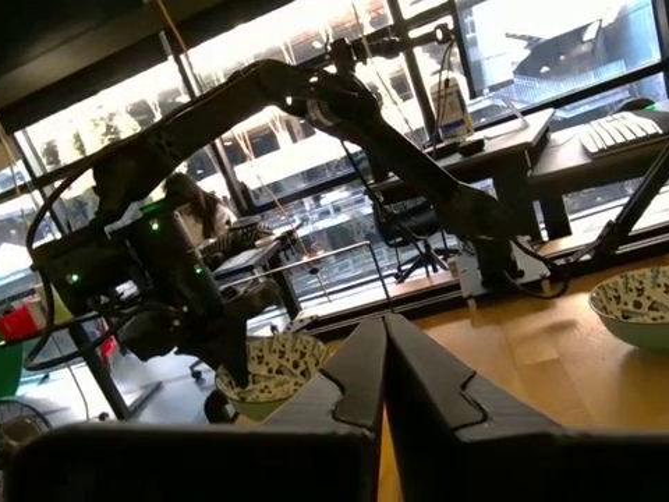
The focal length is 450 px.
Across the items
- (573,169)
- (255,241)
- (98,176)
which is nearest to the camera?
(98,176)

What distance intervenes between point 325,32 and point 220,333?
9.456ft

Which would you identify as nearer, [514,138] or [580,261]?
[580,261]

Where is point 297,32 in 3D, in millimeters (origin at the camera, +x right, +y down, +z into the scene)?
(-241, -1427, 2959)

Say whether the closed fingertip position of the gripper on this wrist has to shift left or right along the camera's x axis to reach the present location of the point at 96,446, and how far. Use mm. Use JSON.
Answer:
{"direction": "left", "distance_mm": 30}

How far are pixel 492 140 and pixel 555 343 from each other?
0.818 meters

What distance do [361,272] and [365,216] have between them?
399mm

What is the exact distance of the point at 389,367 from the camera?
0.084m

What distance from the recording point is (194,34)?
117.44 inches

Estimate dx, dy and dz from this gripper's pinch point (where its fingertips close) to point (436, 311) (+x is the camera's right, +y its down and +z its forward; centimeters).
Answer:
(14.7, 7.4, 58.9)

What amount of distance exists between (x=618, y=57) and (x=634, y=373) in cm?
310.5

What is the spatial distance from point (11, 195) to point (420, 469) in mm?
4255

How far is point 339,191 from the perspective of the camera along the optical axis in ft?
10.468

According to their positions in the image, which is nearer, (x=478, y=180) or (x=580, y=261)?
(x=580, y=261)

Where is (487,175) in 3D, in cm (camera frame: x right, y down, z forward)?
(36.4, -18.1, 107.0)

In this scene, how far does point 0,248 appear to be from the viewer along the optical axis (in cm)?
359.0

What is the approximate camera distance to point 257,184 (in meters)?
3.272

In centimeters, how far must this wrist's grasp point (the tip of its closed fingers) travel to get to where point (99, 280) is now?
40.9

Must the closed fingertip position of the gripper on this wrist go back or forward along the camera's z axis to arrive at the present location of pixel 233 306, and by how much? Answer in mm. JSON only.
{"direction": "forward", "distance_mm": 371}

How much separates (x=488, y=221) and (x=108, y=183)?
18.66 inches

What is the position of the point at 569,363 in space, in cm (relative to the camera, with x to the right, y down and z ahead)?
(25.0, 11.9, 47.2)

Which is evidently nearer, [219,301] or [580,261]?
[219,301]

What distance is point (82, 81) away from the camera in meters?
3.167

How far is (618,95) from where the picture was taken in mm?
2849

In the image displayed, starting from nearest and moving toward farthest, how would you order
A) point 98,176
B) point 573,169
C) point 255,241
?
point 98,176 → point 573,169 → point 255,241

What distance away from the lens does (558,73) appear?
9.426ft

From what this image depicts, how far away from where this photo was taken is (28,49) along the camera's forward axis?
2982 millimetres
